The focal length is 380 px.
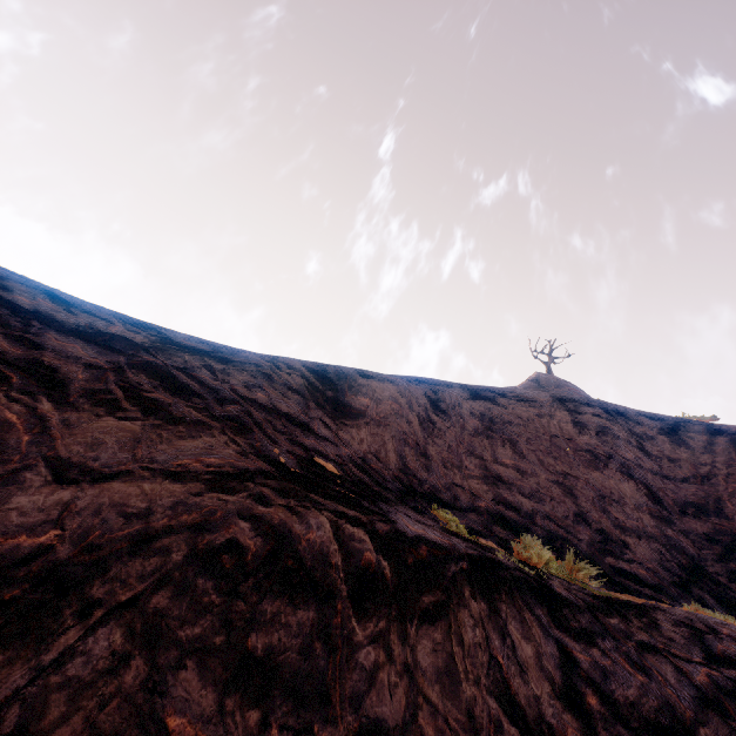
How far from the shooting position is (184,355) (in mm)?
5607

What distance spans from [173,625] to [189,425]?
216 cm

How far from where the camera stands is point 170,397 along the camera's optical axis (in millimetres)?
4286

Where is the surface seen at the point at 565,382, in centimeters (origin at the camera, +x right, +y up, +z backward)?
(1176, -88, -2230)

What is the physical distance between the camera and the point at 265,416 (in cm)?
518

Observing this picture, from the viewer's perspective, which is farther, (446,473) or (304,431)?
(446,473)

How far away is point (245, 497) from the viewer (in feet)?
10.0

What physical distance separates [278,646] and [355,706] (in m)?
0.57

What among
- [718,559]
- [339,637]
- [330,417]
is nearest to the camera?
[339,637]

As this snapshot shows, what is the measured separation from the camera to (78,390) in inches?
140

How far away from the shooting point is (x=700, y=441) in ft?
35.5

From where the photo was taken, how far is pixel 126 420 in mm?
3504

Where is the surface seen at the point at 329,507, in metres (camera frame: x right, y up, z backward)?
(-0.34, -1.23, -3.29)

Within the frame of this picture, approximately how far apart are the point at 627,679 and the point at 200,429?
4575 mm

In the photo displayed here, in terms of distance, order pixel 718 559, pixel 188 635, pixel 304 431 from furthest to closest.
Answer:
1. pixel 718 559
2. pixel 304 431
3. pixel 188 635

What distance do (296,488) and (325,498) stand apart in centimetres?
28

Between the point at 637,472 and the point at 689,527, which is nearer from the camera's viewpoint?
the point at 689,527

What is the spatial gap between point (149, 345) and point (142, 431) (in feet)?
7.34

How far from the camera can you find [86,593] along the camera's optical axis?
207 cm

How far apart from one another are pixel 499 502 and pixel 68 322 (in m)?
7.48

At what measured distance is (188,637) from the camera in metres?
2.08

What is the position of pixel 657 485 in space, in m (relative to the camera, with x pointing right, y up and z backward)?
(7.26, -2.95, -9.36)

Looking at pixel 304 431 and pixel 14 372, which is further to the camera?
pixel 304 431
